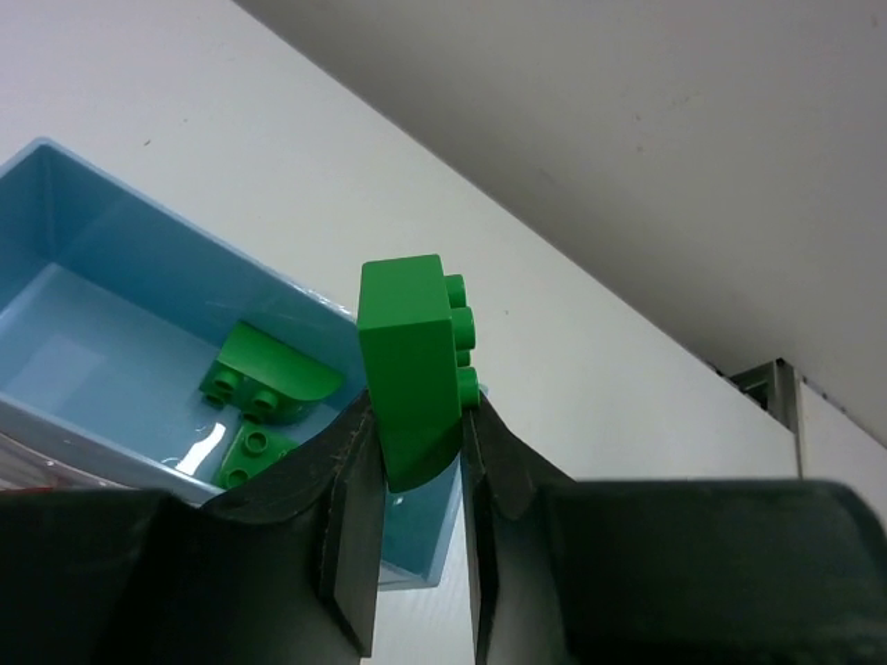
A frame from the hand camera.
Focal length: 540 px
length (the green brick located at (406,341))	2.1 in
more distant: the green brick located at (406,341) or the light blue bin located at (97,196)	the light blue bin
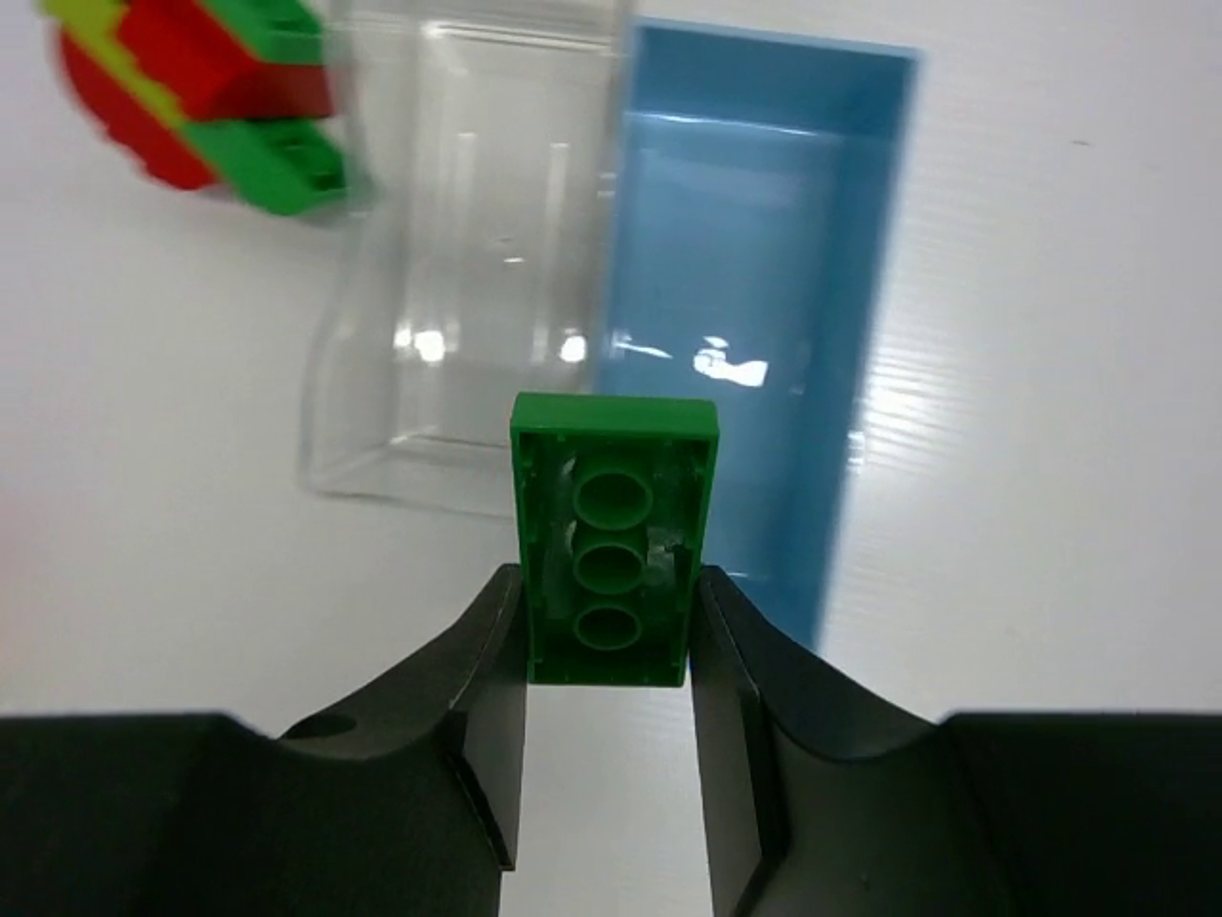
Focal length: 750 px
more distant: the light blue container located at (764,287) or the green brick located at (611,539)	the light blue container
